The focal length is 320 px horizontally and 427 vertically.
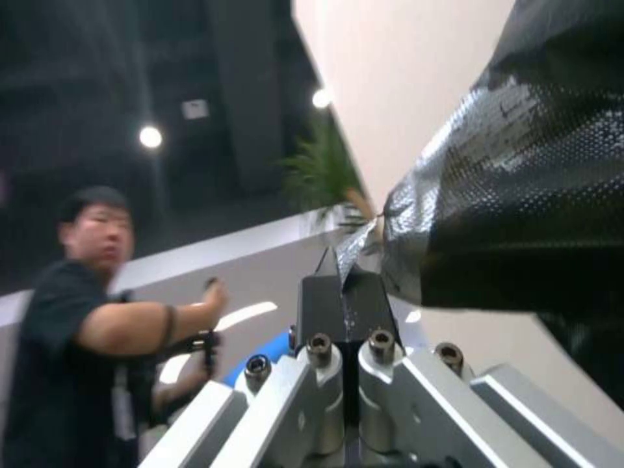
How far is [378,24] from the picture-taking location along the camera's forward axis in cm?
74.1

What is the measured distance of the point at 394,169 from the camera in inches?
30.54
